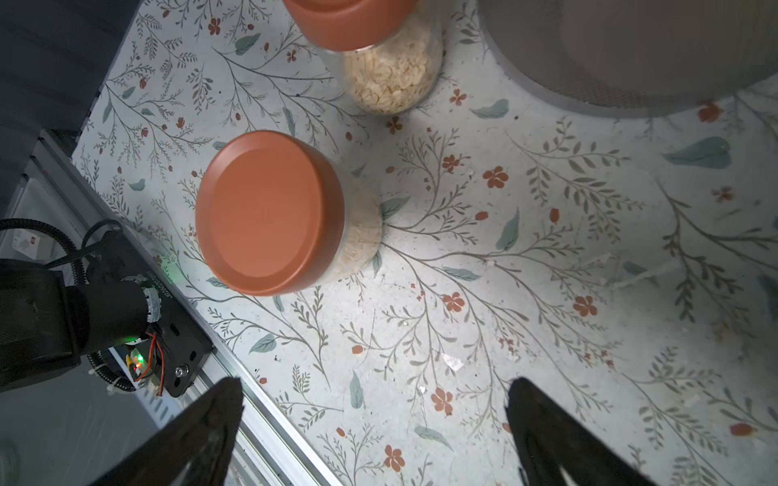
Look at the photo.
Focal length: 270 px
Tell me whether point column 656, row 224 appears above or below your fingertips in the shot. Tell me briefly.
Point column 656, row 224 appears above the fingertips in the shot.
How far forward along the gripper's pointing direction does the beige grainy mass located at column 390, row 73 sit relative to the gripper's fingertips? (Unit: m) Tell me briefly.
Looks like 0.153 metres.
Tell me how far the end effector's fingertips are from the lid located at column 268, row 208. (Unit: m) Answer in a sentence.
The gap is 0.093 metres.
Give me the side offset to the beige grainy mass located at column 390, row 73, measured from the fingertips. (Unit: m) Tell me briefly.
Should be 0.007 metres right.
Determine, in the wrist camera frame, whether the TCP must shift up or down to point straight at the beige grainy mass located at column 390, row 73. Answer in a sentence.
That's a move up.
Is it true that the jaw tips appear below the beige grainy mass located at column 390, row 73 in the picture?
Yes.
